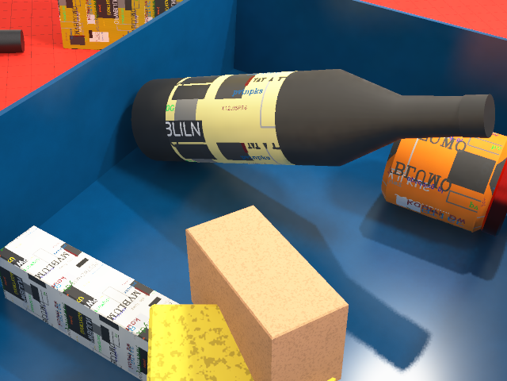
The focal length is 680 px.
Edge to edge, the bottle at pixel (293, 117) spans 7.3 centimetres.
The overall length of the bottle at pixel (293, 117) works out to 30.4 centimetres.
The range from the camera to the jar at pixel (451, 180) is 54.5 centimetres.
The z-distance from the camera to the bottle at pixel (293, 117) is 51.1 centimetres.
